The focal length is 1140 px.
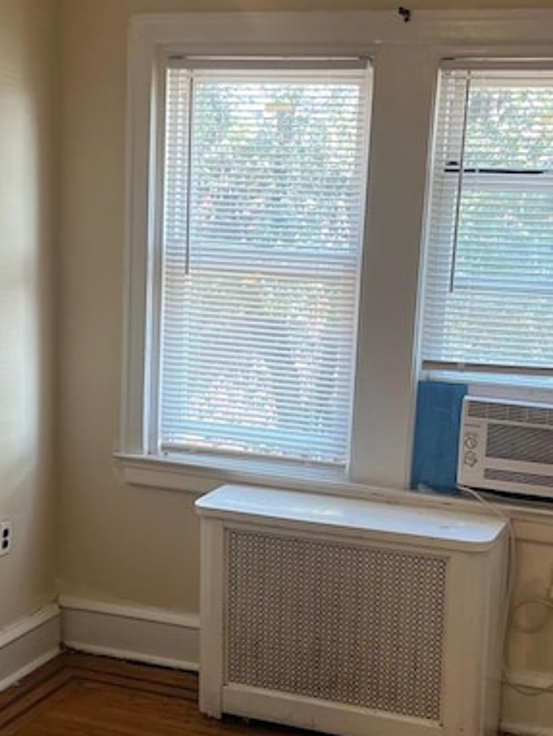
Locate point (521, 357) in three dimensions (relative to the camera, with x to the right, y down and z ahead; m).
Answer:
(0.73, -0.03, 3.41)

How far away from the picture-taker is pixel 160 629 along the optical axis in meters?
3.89

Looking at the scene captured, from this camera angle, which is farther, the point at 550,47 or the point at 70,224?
the point at 70,224

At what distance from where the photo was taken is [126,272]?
3790 millimetres

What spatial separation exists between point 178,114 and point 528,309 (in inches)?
50.2

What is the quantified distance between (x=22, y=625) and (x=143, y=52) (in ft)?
6.28

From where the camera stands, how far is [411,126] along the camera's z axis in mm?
3405

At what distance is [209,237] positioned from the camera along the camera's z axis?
3.71 meters

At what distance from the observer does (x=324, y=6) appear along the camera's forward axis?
11.4 feet

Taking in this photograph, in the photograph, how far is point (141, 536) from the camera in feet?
12.8

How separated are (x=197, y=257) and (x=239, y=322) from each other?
25 cm

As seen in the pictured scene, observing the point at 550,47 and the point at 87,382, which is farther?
the point at 87,382

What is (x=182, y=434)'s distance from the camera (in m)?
3.84

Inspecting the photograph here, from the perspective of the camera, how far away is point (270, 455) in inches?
147

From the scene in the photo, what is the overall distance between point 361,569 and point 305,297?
880mm

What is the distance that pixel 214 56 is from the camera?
3.60 m

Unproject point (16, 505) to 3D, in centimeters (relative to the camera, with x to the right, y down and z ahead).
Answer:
(-86, 46, 374)

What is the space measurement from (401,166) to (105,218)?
1020 millimetres

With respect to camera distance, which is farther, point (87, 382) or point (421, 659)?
point (87, 382)

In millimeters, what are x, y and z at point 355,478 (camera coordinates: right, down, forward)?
(249, 352, 3603)

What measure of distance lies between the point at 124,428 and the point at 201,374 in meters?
0.33
